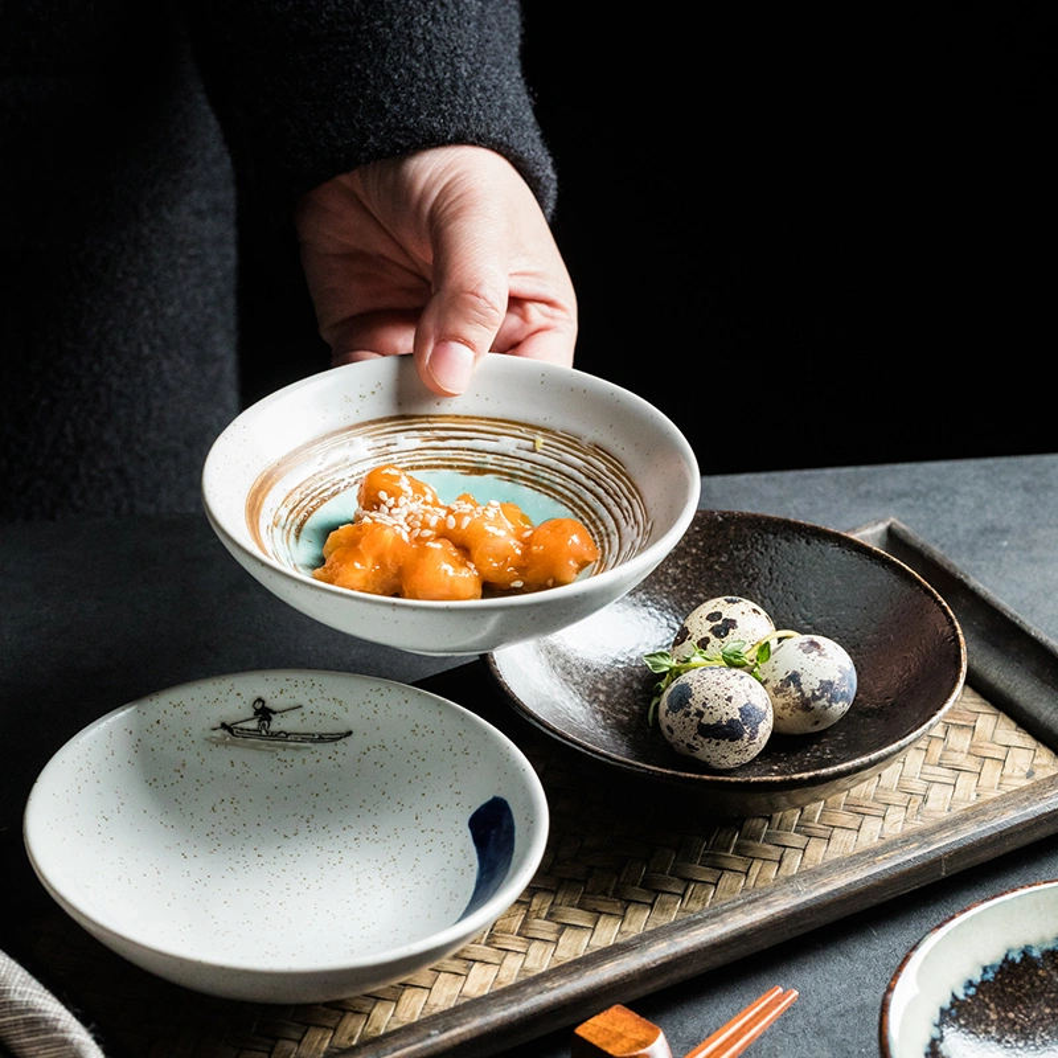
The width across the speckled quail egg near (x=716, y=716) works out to 1.1 inches.
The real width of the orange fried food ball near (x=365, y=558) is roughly 1.0 inches.
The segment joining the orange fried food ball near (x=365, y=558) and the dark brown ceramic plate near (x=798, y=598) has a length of 6.7 inches.
